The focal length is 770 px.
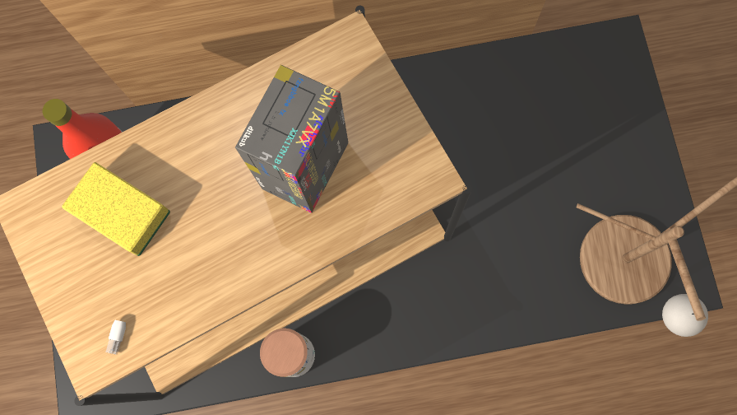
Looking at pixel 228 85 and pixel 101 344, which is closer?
pixel 101 344

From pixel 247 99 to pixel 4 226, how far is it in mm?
323

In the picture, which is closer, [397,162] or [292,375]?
[397,162]

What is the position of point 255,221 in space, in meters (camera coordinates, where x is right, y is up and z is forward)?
(-0.133, -0.016, 0.900)

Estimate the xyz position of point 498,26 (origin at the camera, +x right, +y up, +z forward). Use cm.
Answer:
(32.8, 45.5, 192.7)

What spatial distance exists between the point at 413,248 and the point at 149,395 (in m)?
0.45

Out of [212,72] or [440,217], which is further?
[212,72]

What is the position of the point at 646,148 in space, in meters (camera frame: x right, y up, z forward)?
(0.448, 0.095, 1.234)

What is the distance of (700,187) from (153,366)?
149.3 centimetres

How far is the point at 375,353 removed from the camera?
3.846ft

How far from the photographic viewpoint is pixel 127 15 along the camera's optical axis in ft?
5.08

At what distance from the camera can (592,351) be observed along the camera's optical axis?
1.92 meters

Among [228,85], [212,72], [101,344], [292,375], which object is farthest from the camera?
[212,72]

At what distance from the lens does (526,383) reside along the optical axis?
6.255ft

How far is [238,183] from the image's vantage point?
0.91 metres

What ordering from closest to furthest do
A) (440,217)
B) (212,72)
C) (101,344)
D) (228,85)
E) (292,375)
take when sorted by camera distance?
(101,344)
(228,85)
(292,375)
(440,217)
(212,72)

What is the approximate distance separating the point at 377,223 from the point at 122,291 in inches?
12.04

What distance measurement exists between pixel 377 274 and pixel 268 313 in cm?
17.9

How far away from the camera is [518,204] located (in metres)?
1.22

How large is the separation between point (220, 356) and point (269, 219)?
14.06 inches

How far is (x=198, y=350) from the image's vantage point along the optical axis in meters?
1.17

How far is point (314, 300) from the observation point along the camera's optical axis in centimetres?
118.2

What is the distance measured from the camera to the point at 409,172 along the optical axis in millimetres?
909
